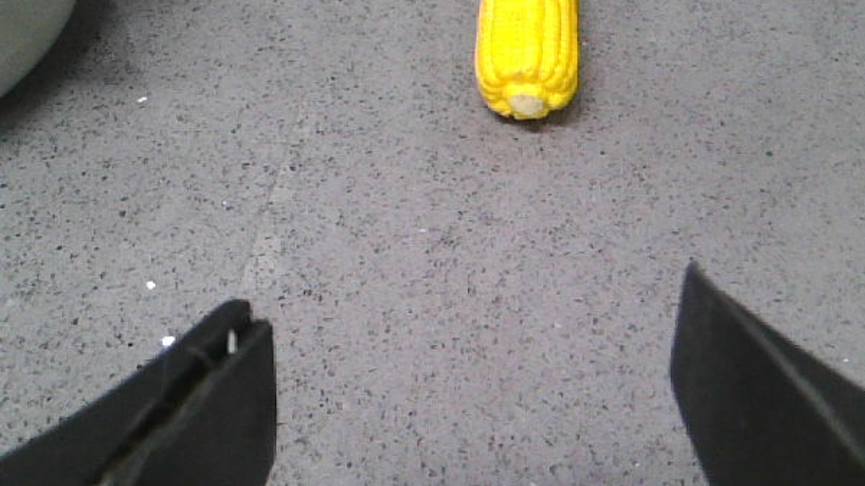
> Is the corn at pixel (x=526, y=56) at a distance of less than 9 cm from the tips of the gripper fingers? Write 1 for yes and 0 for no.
0
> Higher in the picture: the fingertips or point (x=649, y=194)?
point (x=649, y=194)
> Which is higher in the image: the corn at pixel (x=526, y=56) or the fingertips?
the corn at pixel (x=526, y=56)
